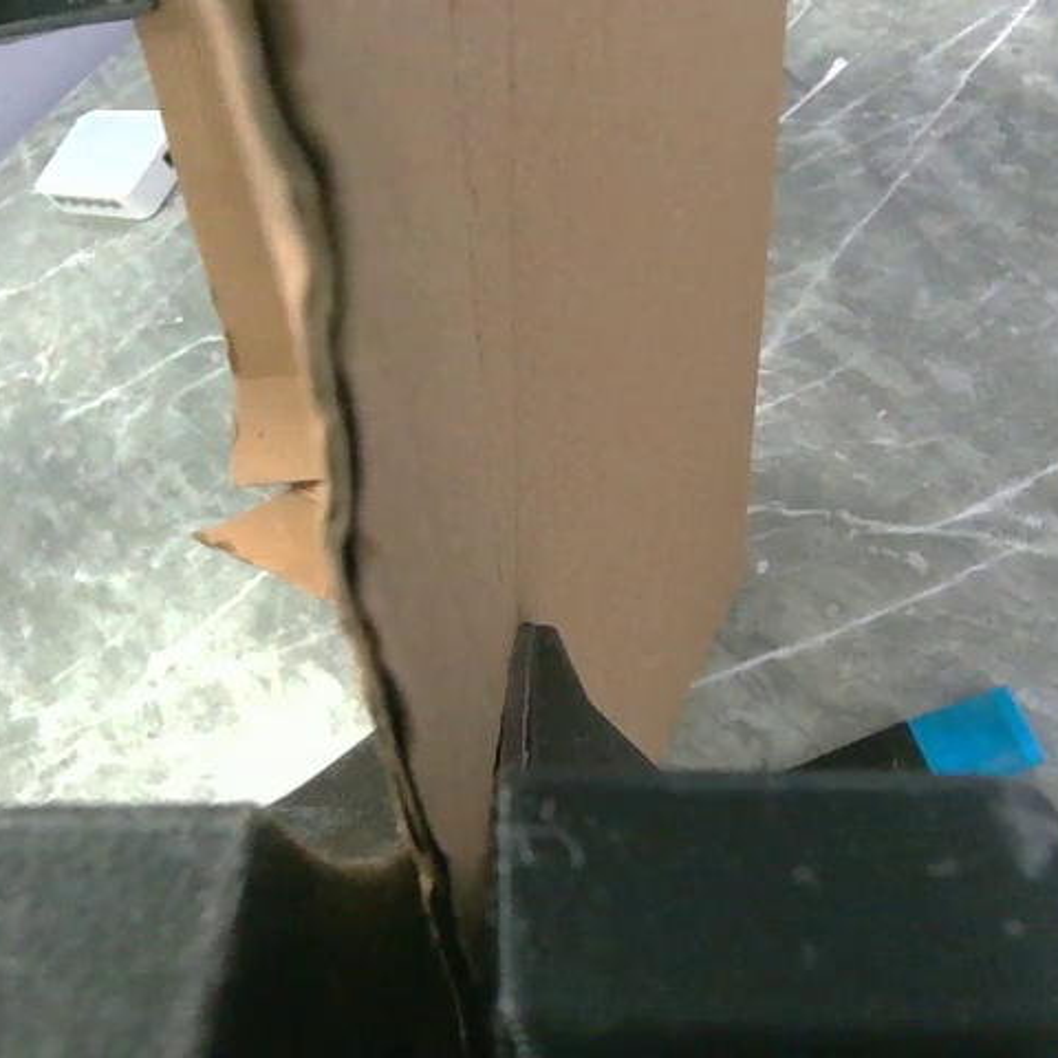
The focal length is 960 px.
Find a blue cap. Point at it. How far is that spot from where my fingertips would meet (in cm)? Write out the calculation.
Where the fingertips would meet: at (515, 645), depth ≈ 14.9 cm
Blue cap: at (973, 737), depth ≈ 29.2 cm
Forward = object depth - fingertip depth = 29.2 - 14.9 = 14.3 cm
Right of the fingertips ≈ 13.5 cm
Down from the fingertips ≈ 4.6 cm
Distance = √(forward² + right² + down²) = √(14.3² + 13.5² + 4.6²) = 20.2 cm
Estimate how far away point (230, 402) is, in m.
0.51
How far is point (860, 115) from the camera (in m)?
0.43
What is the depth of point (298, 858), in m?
0.04
